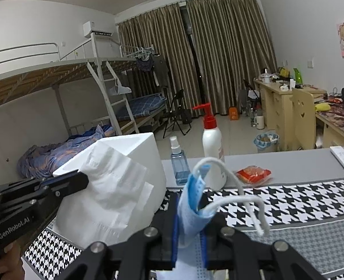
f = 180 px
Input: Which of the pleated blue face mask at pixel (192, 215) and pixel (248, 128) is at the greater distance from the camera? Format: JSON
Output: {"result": "pixel (248, 128)"}
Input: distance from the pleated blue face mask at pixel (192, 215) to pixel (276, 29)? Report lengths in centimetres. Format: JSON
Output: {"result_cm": 356}
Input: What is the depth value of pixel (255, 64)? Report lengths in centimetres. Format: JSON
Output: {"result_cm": 316}
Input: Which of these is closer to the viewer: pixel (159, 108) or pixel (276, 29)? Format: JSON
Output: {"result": "pixel (276, 29)"}
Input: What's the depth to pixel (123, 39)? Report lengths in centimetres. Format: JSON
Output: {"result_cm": 378}
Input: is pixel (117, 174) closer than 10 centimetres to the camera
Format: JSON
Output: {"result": false}
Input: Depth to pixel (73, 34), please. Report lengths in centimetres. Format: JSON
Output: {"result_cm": 249}
